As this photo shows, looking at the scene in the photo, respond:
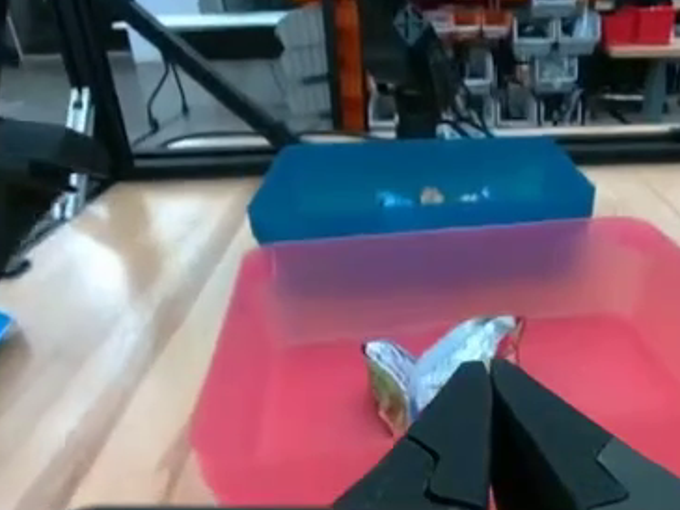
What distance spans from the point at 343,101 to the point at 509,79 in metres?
0.691

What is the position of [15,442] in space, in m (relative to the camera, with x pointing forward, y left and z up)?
(0.332, 0.165, -0.097)

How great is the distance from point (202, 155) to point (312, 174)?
0.218m

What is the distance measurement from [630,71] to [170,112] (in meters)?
2.611

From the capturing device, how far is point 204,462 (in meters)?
0.227

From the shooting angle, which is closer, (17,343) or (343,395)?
(343,395)

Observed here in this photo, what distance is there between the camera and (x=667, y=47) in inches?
74.99

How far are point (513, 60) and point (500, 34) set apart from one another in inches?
4.11

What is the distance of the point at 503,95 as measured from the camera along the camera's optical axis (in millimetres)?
2088

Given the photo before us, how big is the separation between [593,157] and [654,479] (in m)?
0.664

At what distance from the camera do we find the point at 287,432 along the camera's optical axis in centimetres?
30.9

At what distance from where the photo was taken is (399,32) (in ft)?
2.047

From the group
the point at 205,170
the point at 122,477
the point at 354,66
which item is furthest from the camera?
the point at 354,66

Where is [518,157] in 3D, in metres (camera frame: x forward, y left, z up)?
(0.538, -0.164, 0.090)

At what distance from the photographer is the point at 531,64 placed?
77.16 inches

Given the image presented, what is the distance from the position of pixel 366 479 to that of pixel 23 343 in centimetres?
41.3

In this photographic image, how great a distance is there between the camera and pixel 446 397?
0.278 ft

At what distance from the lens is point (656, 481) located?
0.187ft

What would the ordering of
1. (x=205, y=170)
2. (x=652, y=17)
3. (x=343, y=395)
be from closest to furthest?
(x=343, y=395), (x=205, y=170), (x=652, y=17)

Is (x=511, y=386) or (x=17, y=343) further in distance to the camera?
(x=17, y=343)

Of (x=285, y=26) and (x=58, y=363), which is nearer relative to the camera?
(x=58, y=363)

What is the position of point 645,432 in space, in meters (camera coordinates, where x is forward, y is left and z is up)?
(0.210, -0.114, -0.067)

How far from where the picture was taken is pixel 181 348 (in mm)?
394
